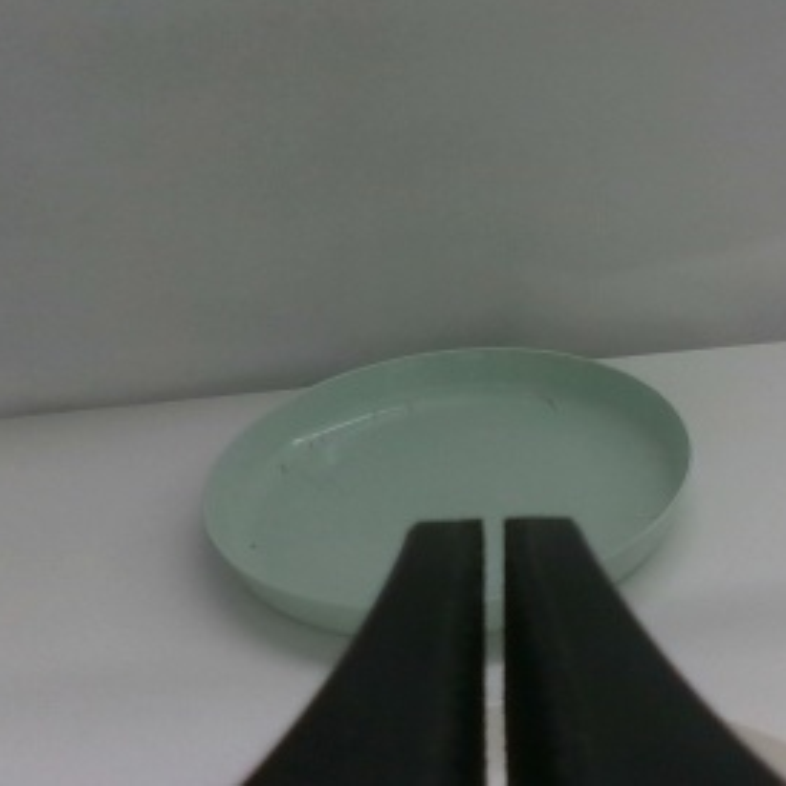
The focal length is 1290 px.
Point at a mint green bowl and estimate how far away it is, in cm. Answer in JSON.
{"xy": [471, 431], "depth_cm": 54.7}
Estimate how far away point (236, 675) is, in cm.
41.7
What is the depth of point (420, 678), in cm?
8.7
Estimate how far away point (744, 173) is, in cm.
60.3
